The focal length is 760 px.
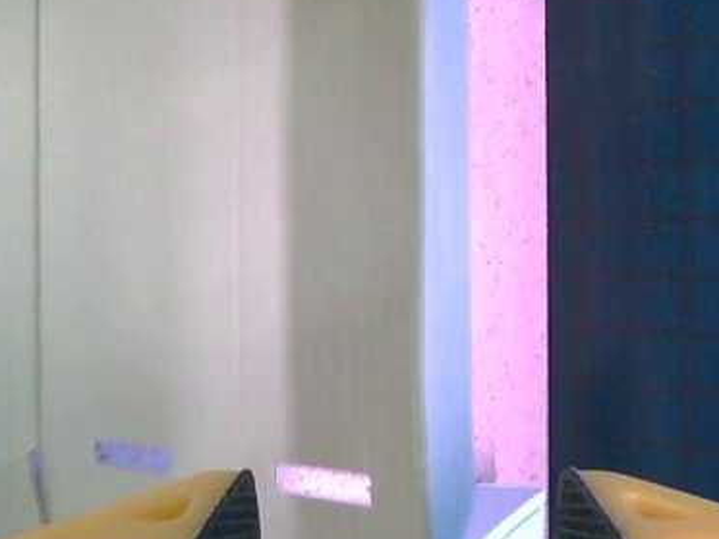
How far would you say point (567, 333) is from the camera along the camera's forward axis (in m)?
0.522

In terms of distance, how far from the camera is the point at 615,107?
1.618ft

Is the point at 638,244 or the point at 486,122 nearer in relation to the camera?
the point at 486,122

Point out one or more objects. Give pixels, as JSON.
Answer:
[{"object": "pale green paper box", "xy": [163, 143]}]

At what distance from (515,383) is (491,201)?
0.386 feet

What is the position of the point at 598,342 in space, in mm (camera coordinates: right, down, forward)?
(163, 50, 512)

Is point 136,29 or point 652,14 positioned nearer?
point 136,29

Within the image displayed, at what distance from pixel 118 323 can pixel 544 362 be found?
38.1cm

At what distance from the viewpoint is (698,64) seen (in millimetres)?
466

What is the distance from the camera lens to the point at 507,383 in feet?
1.498

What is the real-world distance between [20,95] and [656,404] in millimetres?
446

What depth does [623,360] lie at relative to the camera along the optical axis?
1.656ft

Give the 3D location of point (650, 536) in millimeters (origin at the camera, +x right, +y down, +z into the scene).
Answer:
(28, 25, 71)

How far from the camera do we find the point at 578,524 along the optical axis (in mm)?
86

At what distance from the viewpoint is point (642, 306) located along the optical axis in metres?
0.496

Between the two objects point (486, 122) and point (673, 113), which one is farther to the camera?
point (673, 113)

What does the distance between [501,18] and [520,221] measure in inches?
4.92

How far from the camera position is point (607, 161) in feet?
1.635
